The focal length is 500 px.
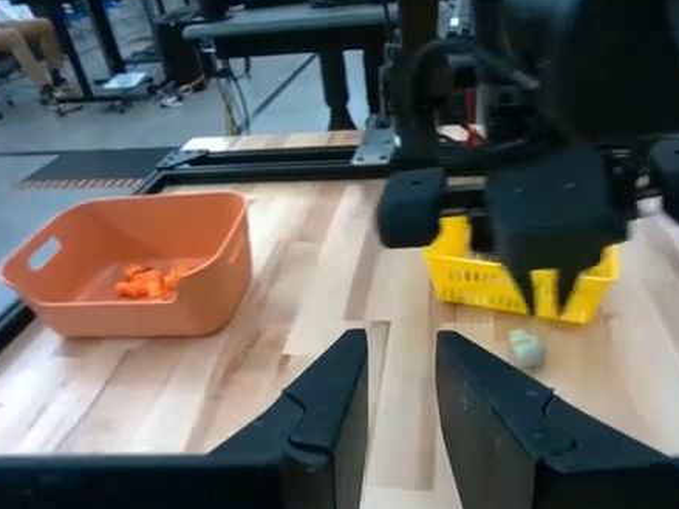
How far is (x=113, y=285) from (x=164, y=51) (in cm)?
399.3

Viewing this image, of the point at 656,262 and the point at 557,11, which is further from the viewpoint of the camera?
the point at 656,262

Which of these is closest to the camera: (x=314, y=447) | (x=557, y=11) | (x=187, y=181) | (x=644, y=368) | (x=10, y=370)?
(x=314, y=447)

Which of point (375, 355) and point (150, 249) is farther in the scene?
point (150, 249)

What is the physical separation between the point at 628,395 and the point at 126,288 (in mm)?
453

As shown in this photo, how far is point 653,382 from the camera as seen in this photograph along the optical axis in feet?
1.131

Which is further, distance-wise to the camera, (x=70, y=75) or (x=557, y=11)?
(x=70, y=75)

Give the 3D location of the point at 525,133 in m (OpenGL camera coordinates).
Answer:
(0.090, 0.058, -0.241)

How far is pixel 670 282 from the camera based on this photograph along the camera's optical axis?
0.427 meters

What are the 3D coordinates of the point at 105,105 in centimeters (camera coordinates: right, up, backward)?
(-190.1, 121.0, -416.0)

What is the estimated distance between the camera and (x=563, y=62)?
0.158 m

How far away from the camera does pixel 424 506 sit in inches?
11.65

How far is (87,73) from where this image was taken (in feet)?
14.044

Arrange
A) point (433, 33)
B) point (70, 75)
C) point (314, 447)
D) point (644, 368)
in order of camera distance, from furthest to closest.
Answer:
point (70, 75), point (433, 33), point (644, 368), point (314, 447)

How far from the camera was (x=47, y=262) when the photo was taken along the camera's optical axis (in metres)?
0.492

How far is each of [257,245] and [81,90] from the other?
13.959 ft

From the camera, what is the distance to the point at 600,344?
1.251 feet

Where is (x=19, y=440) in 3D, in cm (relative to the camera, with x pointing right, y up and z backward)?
(-24.3, -14.1, -38.3)

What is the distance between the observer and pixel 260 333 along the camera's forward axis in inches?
17.55

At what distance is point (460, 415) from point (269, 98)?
3696 millimetres

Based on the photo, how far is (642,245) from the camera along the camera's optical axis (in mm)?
476

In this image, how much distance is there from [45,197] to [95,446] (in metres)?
2.922

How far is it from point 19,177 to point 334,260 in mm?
3318
